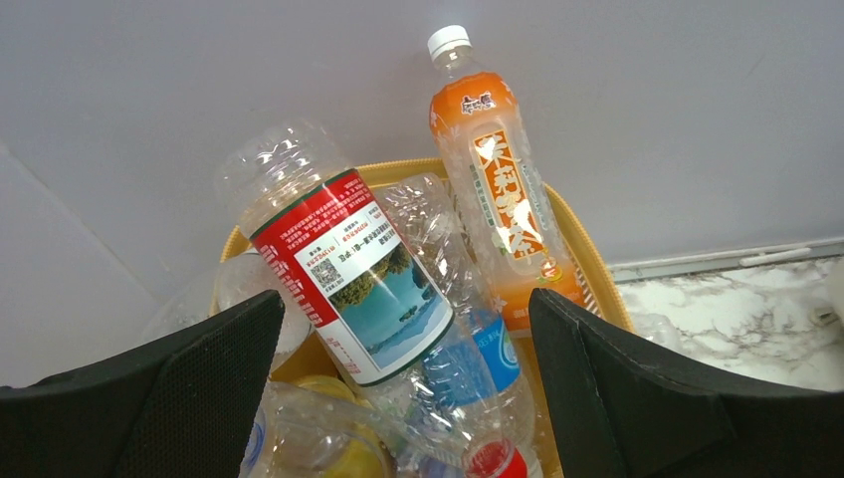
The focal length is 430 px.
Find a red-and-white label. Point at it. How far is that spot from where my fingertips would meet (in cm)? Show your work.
Where the fingertips would meet: pixel (404, 298), depth ≈ 14.9 cm
Red-and-white label: pixel (329, 244), depth ≈ 18.7 cm
Forward = object depth - fingertip depth = 18.7 - 14.9 = 3.8 cm
Right of the fingertips ≈ -3.4 cm
Down from the fingertips ≈ -1.9 cm
Total distance = √(forward² + right² + down²) = √(3.8² + (-3.4)² + (-1.9)²) = 5.4 cm
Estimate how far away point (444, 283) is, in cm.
28.1
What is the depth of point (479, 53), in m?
0.346
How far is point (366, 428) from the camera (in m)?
0.252
